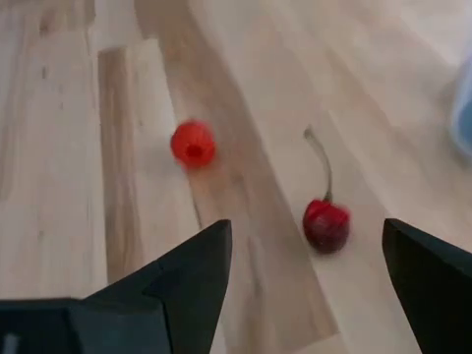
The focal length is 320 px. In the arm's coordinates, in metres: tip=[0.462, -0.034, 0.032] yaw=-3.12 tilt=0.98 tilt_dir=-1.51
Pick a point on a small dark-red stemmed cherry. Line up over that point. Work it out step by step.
Small dark-red stemmed cherry: at (326, 225)
Where the gripper would land: (311, 269)
Offset right in the image ≈ 0.007 m
Offset up in the image ≈ 0.015 m
Image right, in the arm's axes = (cos(yaw), sin(yaw)) = (cos(-3.12), sin(-3.12)) = (-1.000, -0.022)
Image up, in the arm's axes = (-sin(yaw), cos(yaw)) = (0.022, -1.000)
Move = offset right · image right + offset up · image up = 0.007 · (-1.000, -0.022) + 0.015 · (0.022, -1.000) = (-0.007, -0.015) m
Target = tip + move = (0.462, -0.034) + (-0.007, -0.015) = (0.455, -0.049) m
Length of the move = √((-0.007)² + (-0.015)²) = 0.017 m
Lined up already (within 0.02 m)? 0.017 < 0.02, so yes
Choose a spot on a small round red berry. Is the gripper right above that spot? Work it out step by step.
Small round red berry: at (194, 145)
Where the gripper would land: (311, 269)
Offset right in the image ≈ -0.055 m
Offset up in the image ≈ 0.058 m
Image right, in the arm's axes = (cos(yaw), sin(yaw)) = (cos(-3.12), sin(-3.12)) = (-1.000, -0.022)
Image up, in the arm's axes = (-sin(yaw), cos(yaw)) = (0.022, -1.000)
Move = offset right · image right + offset up · image up = -0.055 · (-1.000, -0.022) + 0.058 · (0.022, -1.000) = (0.056, -0.057) m
Target = tip + move = (0.462, -0.034) + (0.056, -0.057) = (0.518, -0.091) m
Length of the move = √(0.056² + (-0.057)²) = 0.080 m
Lined up (within 0.02 m)? 0.080 ≥ 0.02, so no
